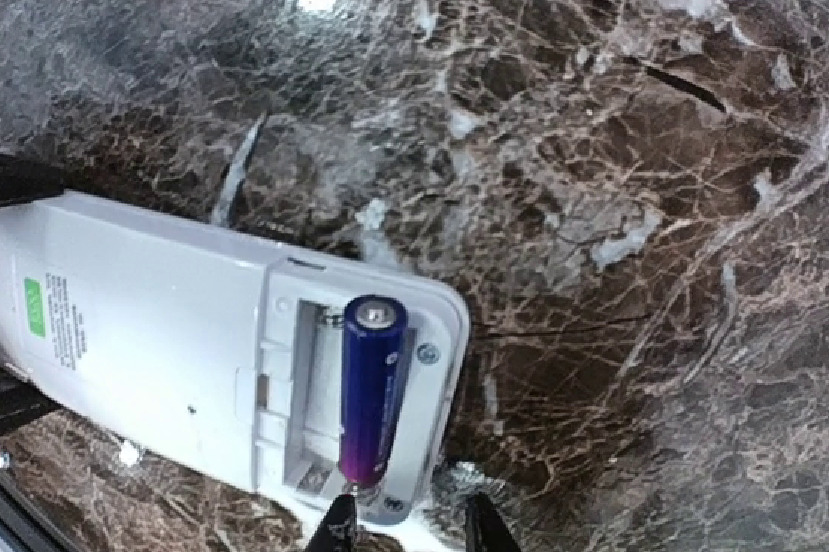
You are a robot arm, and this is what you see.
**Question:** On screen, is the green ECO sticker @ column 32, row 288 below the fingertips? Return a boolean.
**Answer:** False.

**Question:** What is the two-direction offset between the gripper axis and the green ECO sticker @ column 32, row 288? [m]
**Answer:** It's 0.092 m left and 0.037 m up.

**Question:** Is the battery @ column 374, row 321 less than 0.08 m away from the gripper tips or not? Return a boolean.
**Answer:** True

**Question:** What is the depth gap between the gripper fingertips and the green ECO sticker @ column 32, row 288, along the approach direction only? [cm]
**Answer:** 2.5 cm in the pointing direction.

